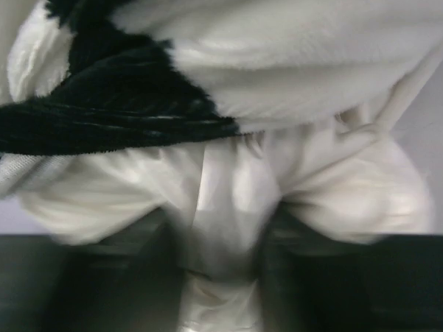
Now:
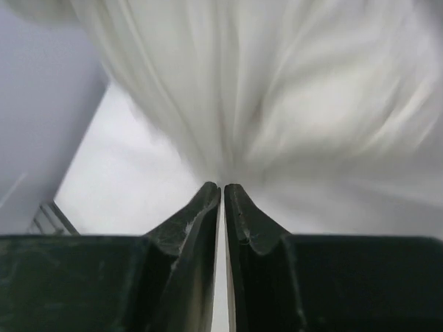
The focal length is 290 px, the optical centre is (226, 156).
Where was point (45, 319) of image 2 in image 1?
on the gripper
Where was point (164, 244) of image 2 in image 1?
on the gripper
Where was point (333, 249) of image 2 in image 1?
on the gripper
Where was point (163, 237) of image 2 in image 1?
on the gripper
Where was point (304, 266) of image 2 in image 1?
on the gripper
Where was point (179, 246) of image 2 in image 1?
on the gripper
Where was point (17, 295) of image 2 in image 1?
on the gripper
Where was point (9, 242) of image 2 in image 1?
on the gripper
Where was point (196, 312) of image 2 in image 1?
on the gripper
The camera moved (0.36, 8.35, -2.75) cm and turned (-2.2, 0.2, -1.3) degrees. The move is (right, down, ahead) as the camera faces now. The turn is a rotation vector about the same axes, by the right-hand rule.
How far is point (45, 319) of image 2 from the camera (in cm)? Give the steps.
Match in image 1: it moves with the camera, so can't triangulate
Depth by eye: about 2.8 cm
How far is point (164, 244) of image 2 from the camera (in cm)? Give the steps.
Match in image 1: it moves with the camera, so can't triangulate
Depth by eye: about 7.5 cm
